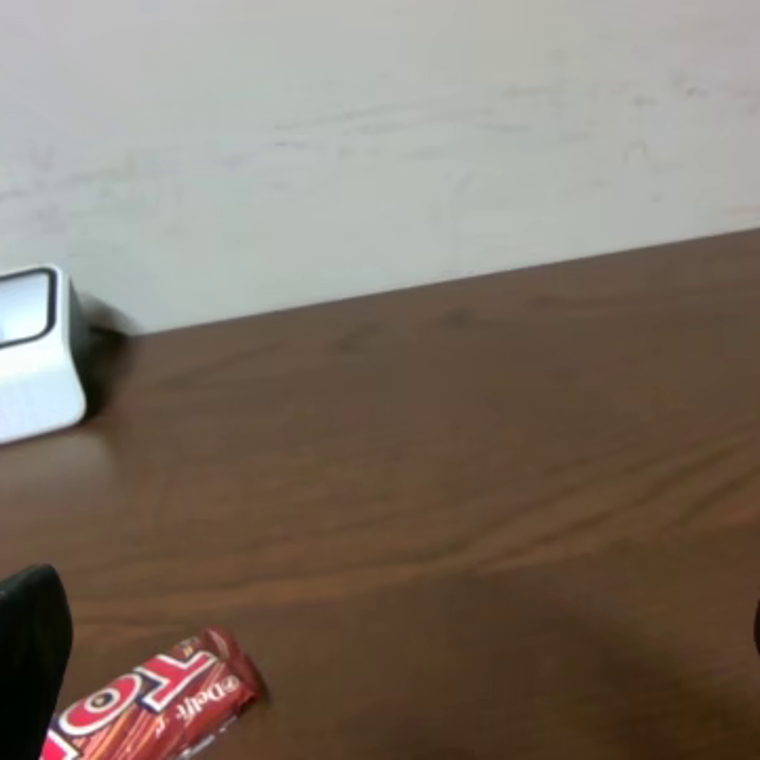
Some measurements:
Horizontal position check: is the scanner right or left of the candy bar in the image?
Left
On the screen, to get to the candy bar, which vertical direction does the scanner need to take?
Down
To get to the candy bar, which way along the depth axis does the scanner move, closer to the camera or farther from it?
Closer
